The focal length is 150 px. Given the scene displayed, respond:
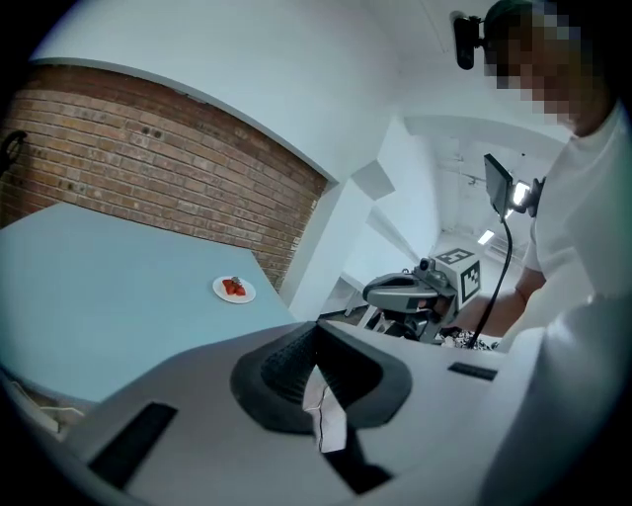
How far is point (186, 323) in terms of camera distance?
26.2 cm

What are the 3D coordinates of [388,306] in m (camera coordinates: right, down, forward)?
(0.098, 0.075, 0.185)

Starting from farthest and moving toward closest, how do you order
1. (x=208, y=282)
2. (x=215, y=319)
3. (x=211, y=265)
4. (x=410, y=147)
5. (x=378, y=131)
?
(x=410, y=147), (x=378, y=131), (x=211, y=265), (x=208, y=282), (x=215, y=319)

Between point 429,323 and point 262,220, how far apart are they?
2.961 ft

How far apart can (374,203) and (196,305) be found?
1328 millimetres

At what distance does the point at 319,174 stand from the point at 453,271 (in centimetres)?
100.0

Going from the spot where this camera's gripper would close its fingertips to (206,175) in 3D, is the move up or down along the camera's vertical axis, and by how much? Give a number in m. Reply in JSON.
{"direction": "up", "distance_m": 0.426}

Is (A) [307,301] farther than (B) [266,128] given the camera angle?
Yes

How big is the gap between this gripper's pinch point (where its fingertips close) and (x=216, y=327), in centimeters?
34.7

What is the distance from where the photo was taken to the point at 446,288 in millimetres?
172

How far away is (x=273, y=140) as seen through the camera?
0.70 meters

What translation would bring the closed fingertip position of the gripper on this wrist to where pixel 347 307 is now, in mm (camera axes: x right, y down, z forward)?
(476, 830, 2121)

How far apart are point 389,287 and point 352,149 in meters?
1.02

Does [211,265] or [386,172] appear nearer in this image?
[211,265]

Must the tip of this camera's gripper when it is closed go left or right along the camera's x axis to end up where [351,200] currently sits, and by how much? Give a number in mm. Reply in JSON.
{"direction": "right", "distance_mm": 237}

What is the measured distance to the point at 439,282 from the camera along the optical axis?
18.1 centimetres

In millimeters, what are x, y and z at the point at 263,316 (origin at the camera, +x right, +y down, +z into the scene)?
(-164, 202, 426)

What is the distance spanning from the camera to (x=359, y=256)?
5.272 feet

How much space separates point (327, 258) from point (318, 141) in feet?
2.53

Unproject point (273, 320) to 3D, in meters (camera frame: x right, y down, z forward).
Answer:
(-0.135, 0.215, 0.430)

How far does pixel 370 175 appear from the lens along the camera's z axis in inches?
35.46

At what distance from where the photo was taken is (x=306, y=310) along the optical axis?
4.022ft

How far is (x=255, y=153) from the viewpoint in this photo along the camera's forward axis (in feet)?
2.22

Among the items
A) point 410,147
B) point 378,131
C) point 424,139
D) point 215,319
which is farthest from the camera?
point 424,139

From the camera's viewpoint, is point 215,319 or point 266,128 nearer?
point 215,319

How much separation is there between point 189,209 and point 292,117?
68.5cm

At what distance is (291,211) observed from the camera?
97.3 centimetres
